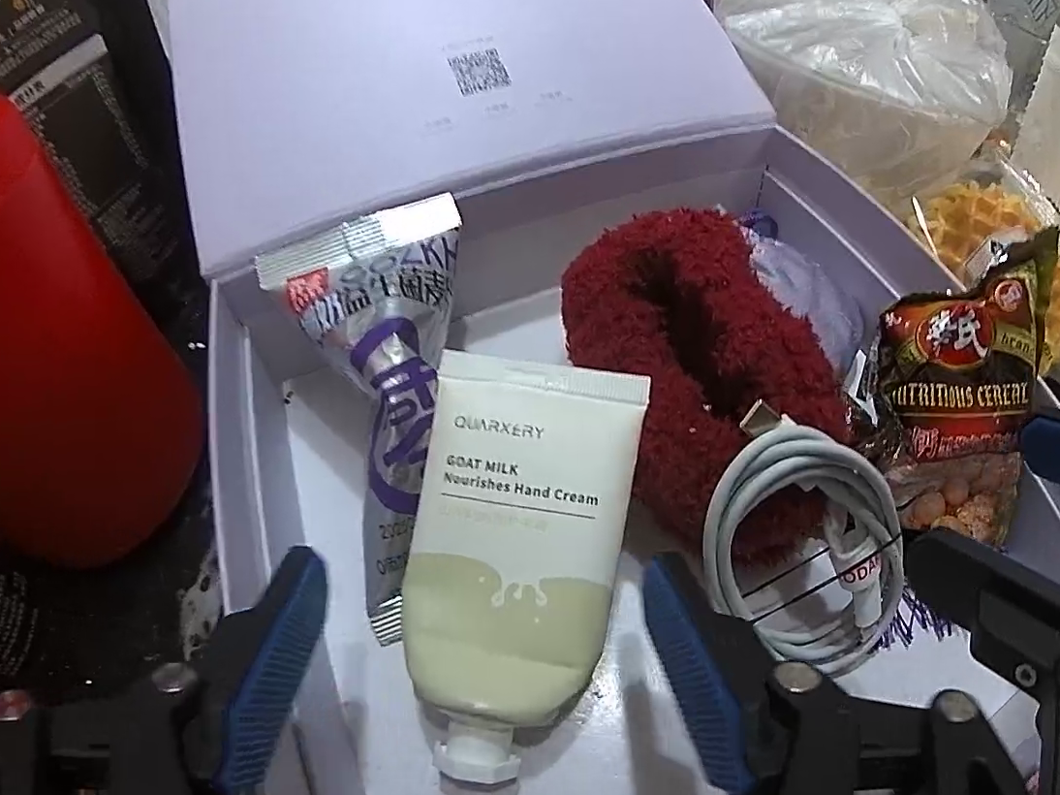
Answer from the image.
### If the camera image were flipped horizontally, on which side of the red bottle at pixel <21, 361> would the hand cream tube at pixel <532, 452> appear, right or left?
left

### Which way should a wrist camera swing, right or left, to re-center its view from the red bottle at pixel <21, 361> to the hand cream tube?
right

